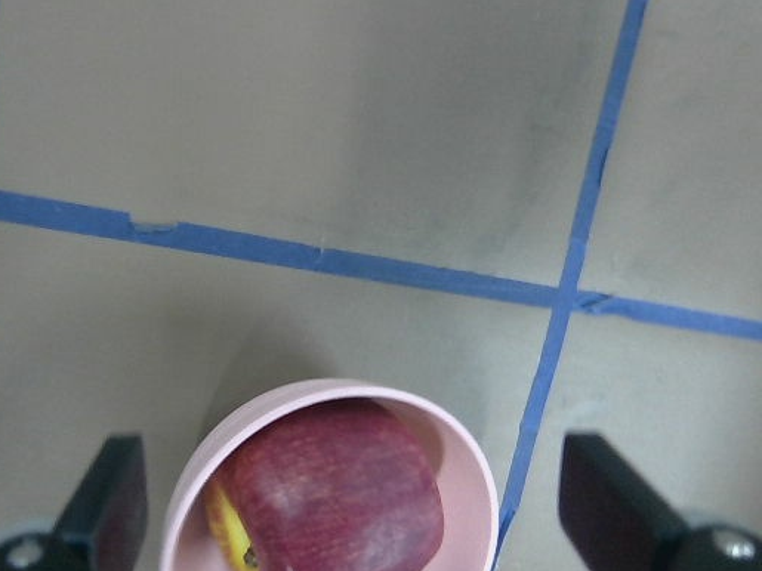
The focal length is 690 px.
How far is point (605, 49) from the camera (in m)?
0.286
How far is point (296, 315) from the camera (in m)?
0.266
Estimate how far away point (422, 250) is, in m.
0.278
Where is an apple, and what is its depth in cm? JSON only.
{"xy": [323, 508], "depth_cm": 21.8}
